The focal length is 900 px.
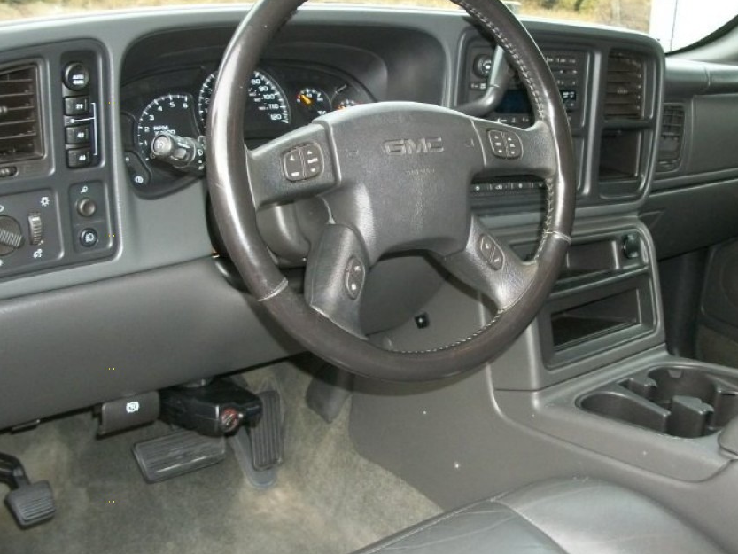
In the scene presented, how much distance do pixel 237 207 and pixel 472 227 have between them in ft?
1.44

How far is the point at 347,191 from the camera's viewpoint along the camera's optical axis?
4.33ft

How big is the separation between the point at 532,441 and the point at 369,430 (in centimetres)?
59

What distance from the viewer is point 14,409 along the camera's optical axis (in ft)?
5.43

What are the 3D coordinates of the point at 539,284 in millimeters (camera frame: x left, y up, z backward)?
(-277, -13, -1457)

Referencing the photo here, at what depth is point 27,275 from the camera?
147cm

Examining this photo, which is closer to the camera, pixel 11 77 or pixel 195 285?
pixel 11 77

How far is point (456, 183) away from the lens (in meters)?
1.41

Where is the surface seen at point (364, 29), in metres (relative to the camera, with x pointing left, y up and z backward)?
(0.01, 0.49, -1.77)

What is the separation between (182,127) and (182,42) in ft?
0.54

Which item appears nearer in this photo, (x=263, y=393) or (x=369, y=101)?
(x=369, y=101)

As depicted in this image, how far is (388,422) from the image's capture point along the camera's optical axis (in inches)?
90.6

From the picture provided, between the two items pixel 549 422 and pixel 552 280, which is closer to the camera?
pixel 552 280

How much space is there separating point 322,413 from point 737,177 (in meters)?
1.48

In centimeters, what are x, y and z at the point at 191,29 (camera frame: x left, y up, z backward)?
(30, 42, -155)

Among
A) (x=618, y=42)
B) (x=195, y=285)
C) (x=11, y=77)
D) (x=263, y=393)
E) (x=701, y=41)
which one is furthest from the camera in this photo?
(x=701, y=41)

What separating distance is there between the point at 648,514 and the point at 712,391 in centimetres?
65

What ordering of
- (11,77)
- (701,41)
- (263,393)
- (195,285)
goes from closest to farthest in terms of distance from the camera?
(11,77) < (195,285) < (263,393) < (701,41)

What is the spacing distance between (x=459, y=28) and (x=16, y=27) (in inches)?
34.2

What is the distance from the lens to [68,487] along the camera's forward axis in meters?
2.30

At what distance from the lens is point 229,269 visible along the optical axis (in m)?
1.73

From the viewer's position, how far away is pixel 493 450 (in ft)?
6.53

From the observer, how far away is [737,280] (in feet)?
10.5
